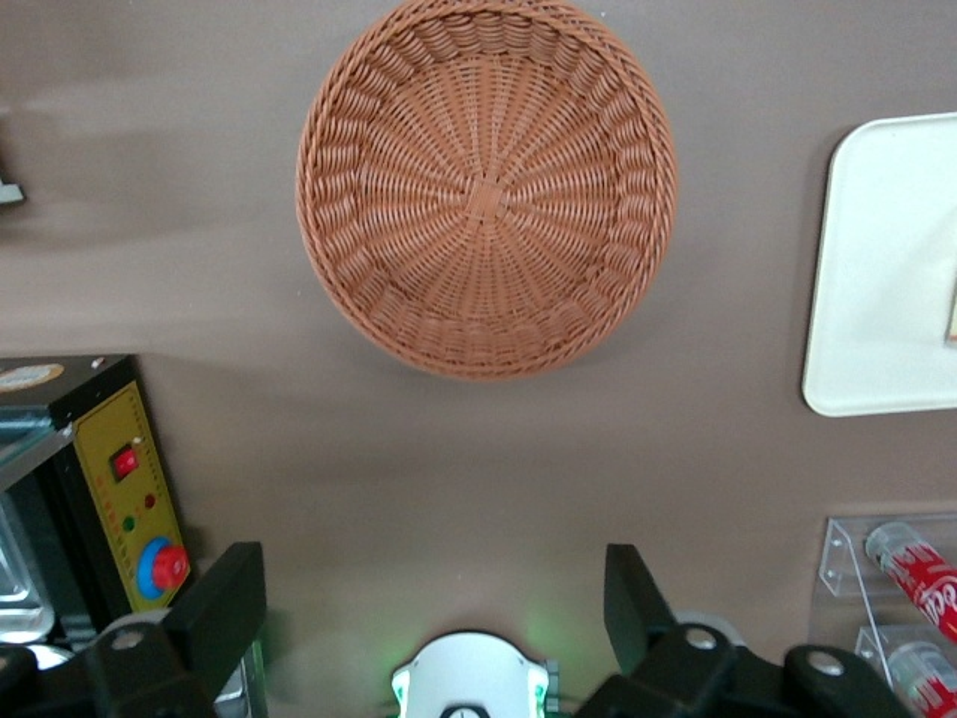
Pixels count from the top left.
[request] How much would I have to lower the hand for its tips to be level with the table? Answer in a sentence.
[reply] The drop is 15.2 inches.
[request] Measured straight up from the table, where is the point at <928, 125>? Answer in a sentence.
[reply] It's 0.0 inches up.
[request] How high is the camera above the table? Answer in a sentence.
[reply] The camera is at 20.3 inches.
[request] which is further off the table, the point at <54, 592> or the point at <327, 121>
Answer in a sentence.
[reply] The point at <54, 592> is higher.
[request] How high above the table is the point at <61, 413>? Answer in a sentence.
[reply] Its height is 4.2 inches.
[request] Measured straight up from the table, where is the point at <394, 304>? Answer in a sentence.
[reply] Its height is 1.0 inches.
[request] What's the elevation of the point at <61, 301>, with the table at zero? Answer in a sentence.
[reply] Its height is 0.0 inches.
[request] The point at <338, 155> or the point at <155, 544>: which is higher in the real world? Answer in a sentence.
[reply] The point at <155, 544> is higher.
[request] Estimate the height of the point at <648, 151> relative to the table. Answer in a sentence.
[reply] Its height is 2.0 inches.
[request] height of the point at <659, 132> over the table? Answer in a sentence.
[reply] It's 2.3 inches up.
